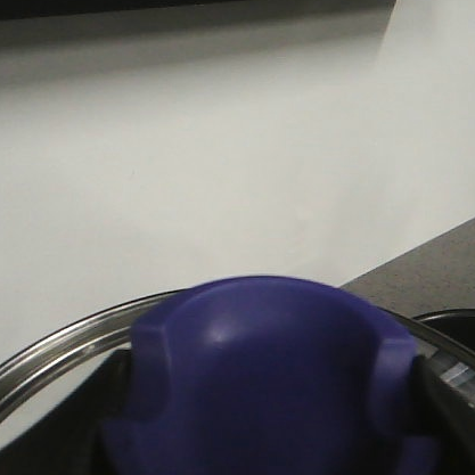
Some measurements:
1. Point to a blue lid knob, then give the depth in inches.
[268, 399], 4.3 inches
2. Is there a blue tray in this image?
no
